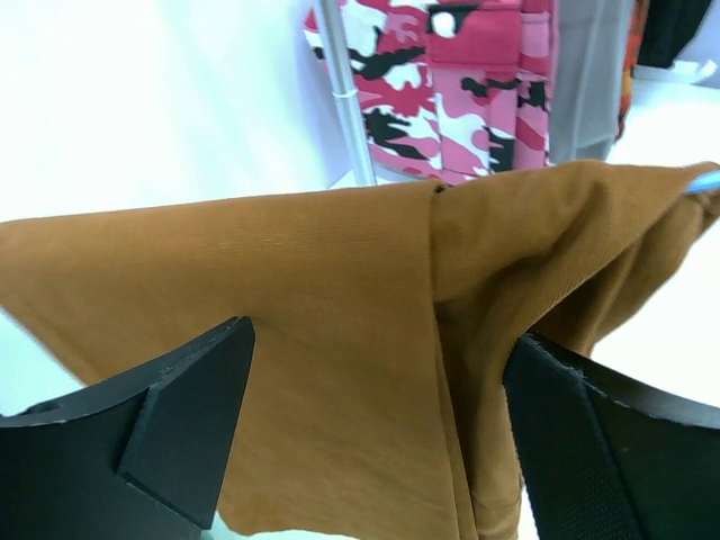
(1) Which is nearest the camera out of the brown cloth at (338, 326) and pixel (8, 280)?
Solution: The brown cloth at (338, 326).
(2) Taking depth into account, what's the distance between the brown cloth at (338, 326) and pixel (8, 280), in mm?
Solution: Roughly 134 mm.
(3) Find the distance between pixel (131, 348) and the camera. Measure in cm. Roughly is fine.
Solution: Roughly 17 cm.
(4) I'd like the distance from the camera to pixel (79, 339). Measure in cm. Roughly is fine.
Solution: Roughly 18 cm.
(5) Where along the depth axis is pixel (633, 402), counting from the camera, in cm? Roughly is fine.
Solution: Roughly 8 cm.
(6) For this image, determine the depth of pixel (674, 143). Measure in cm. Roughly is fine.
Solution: Roughly 62 cm.
